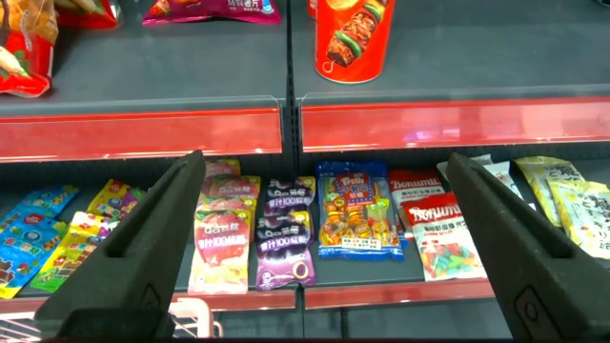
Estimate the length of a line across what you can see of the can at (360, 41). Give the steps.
Actual span ≈ 6.1 cm
Opposite edges: (316, 40), (387, 42)
Span in the image = √((387 - 316)² + (42 - 40)²) = 71 px
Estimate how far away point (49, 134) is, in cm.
26.3
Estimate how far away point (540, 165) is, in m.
0.750
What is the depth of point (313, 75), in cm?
28.7
